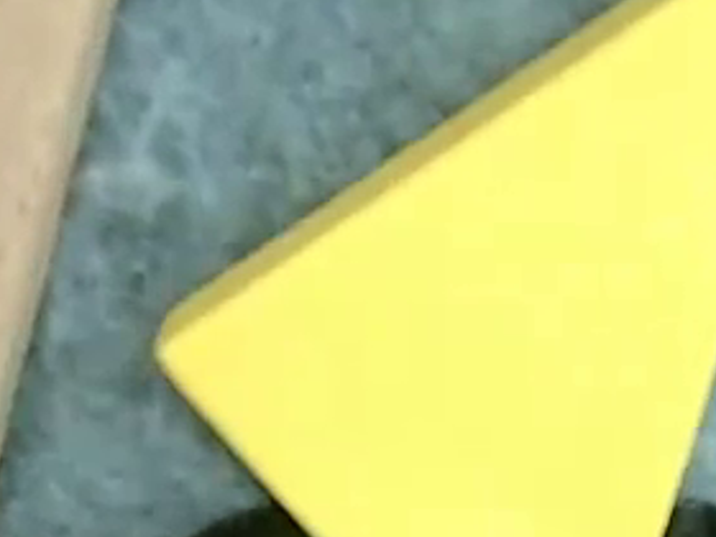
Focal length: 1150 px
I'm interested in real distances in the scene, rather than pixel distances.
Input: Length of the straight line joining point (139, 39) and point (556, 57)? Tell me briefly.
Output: Around 36mm.
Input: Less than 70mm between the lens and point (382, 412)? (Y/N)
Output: N.
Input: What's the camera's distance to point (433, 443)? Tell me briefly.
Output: About 105mm from the camera.
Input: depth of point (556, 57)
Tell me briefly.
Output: Roughly 96mm from the viewpoint.
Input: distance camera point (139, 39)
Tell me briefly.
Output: Roughly 101mm from the viewpoint.
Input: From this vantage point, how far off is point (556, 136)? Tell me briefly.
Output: Maybe 92mm.
